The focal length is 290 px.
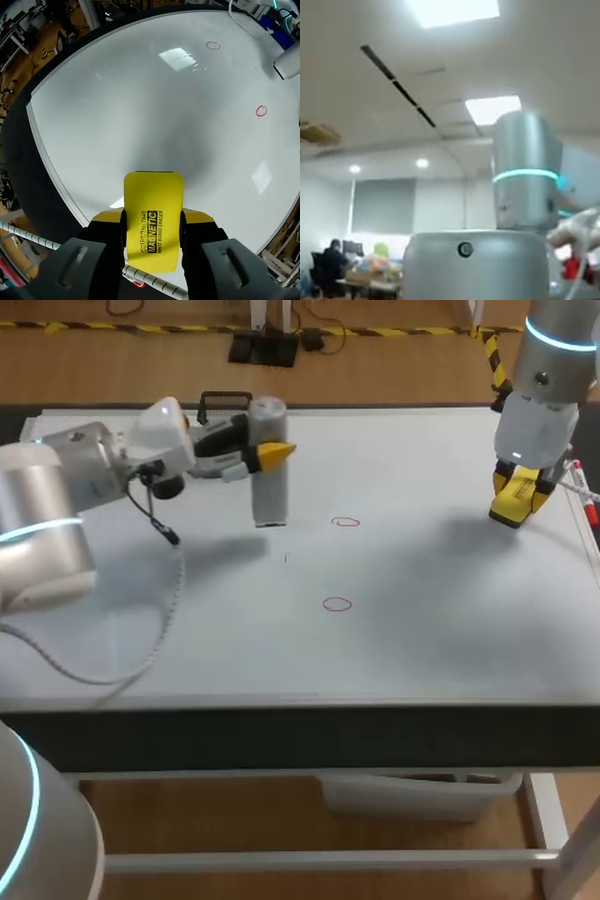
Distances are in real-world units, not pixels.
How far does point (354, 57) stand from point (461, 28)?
1026 millimetres

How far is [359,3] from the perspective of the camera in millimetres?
1926

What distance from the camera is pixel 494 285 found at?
0.237 feet

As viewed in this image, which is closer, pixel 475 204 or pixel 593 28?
pixel 593 28

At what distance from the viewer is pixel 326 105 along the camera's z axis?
10.910 feet

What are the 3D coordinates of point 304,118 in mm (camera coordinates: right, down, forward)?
(-1970, -481, 3620)

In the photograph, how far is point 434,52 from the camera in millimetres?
2509

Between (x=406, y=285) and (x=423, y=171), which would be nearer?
(x=406, y=285)

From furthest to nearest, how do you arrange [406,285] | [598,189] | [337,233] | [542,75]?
[337,233] → [542,75] → [598,189] → [406,285]

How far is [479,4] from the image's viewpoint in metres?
1.869

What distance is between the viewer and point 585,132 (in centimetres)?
372.4

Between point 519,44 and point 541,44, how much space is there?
187mm

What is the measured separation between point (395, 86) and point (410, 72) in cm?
28.8

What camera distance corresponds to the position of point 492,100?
3201 millimetres

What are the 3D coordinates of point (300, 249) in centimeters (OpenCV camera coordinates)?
(-277.7, 168.7, 461.0)

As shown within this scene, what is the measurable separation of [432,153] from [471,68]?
2.094 metres

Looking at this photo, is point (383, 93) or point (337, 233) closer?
point (383, 93)

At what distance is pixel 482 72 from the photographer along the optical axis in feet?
9.018

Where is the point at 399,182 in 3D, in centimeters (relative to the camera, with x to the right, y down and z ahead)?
(-94.2, 58.7, 538.6)

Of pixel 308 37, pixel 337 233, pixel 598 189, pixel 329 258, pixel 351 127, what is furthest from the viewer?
pixel 337 233

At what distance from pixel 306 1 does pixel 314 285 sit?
4.600m

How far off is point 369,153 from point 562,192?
173.73 inches

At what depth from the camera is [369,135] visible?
4.165 metres
